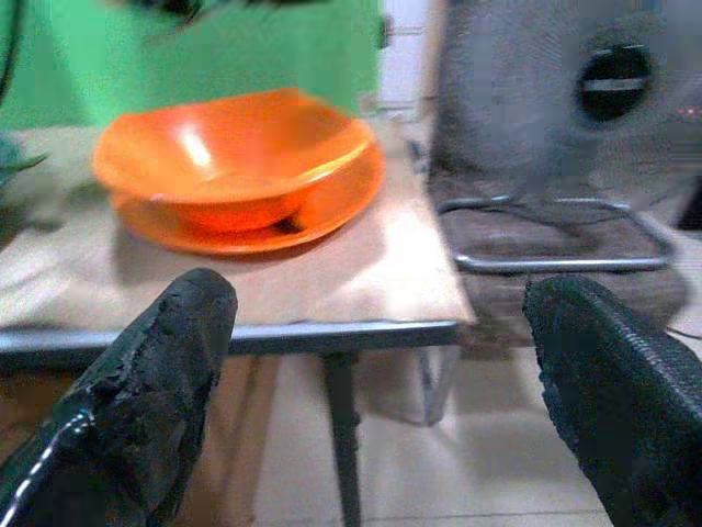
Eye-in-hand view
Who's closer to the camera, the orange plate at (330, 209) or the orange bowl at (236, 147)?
The orange plate.

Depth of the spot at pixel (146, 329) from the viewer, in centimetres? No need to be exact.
Roughly 7 cm.

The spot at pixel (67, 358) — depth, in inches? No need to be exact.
I'd estimate 9 in.

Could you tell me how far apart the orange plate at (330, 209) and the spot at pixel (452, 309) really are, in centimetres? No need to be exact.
They're about 12 cm apart.

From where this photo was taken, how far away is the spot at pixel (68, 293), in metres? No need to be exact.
About 0.27 m from the camera.

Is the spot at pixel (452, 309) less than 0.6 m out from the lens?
yep

